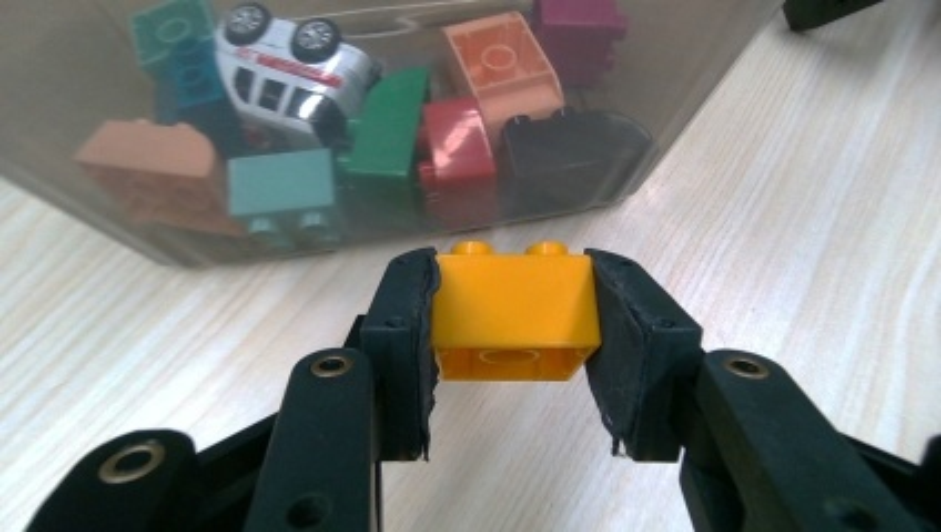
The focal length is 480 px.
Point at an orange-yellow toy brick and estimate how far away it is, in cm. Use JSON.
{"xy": [147, 160], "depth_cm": 11.4}
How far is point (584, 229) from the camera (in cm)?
18.2
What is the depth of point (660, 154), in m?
0.154
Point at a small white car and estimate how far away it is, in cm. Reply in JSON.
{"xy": [298, 78], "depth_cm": 9.7}
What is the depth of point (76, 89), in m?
0.092
